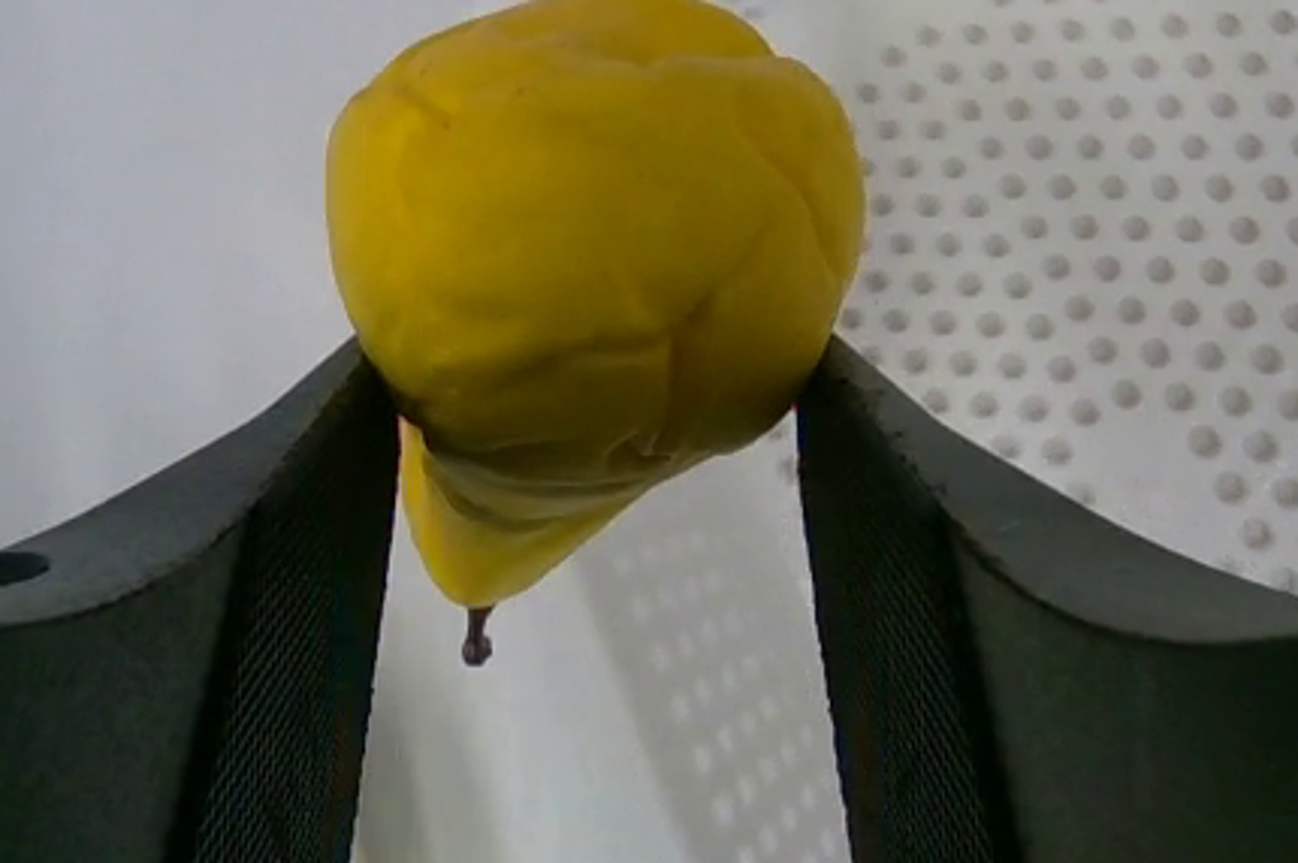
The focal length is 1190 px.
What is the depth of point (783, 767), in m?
0.32
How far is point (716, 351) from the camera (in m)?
0.12
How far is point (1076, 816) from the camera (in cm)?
6.3
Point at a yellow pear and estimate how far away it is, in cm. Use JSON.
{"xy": [590, 221], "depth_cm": 11.6}
